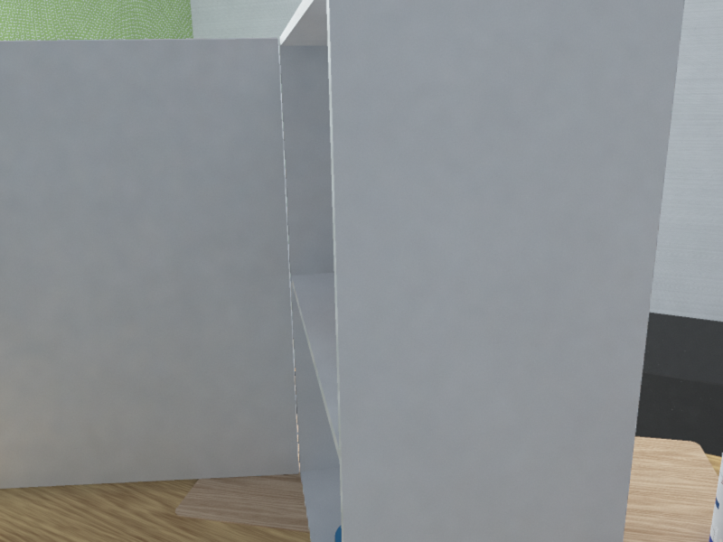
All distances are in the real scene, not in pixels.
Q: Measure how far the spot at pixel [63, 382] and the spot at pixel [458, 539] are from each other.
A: around 52.0 cm
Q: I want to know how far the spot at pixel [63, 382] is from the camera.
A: around 70.3 cm
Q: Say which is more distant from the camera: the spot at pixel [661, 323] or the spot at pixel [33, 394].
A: the spot at pixel [661, 323]
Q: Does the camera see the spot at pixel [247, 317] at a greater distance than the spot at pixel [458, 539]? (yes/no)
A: yes
